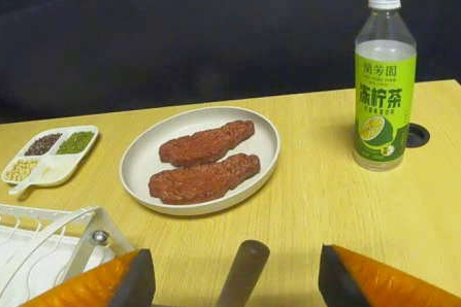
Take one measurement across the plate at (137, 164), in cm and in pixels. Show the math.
True size ≈ 19.5 cm
Edge pixels: (121, 181), (279, 142)
Size in pixels = √((279 - 121)² + (181 - 142)²) = 163 px
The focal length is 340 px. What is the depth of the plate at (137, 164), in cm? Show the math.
Depth = focal length · true size / size in pixels = 340 · 19.5 / 163 = 40.7 cm
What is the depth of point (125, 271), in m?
0.117
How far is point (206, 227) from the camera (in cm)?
31.4
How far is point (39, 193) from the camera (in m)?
0.409
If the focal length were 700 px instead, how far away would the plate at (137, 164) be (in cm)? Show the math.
Depth = focal length · true size / size in pixels = 700 · 19.5 / 163 = 83.7 cm
